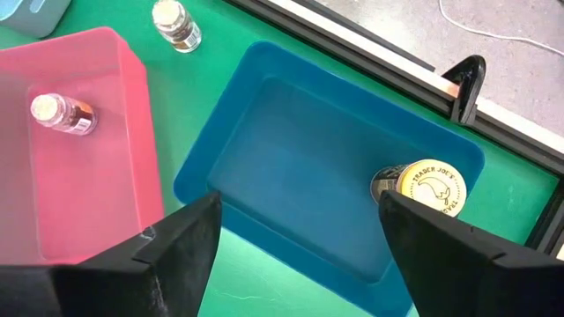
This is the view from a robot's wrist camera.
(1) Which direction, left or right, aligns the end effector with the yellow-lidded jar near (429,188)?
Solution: right
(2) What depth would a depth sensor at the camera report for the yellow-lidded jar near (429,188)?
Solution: 224 millimetres
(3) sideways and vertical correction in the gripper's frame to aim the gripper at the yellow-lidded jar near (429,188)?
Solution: 106 millimetres right, then 46 millimetres down
